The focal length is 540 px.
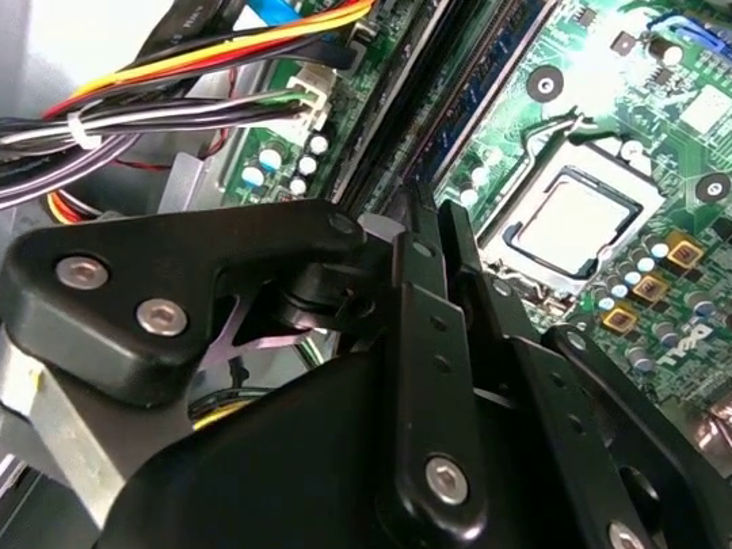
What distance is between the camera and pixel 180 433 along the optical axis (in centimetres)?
7.5

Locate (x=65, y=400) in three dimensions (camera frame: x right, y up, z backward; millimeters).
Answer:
(-39, -16, -72)

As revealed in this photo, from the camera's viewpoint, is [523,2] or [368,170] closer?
[523,2]

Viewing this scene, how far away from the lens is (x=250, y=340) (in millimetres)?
113

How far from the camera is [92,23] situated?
190 millimetres

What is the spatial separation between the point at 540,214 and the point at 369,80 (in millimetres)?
77

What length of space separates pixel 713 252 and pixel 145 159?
225 mm

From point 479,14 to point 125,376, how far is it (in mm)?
140

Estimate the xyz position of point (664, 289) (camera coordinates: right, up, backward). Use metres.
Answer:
(0.117, -0.006, -0.204)

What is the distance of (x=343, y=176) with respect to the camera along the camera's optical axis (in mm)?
177

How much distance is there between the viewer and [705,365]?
0.234 m

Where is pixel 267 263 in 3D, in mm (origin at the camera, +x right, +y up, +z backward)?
(-18, 2, -100)

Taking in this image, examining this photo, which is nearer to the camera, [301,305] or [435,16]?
[301,305]

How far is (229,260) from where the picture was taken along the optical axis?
9.2 centimetres

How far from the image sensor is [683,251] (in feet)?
0.643

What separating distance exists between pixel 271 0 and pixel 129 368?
100mm

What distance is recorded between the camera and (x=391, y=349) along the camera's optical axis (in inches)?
3.49

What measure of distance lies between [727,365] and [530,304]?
0.099 meters

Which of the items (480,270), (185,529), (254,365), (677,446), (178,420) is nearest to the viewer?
(185,529)

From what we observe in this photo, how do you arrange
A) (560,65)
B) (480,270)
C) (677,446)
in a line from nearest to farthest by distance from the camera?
(677,446), (480,270), (560,65)

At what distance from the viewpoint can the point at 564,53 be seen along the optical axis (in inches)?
6.47

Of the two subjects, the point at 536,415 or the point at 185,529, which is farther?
the point at 536,415

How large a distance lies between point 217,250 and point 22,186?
0.082 m
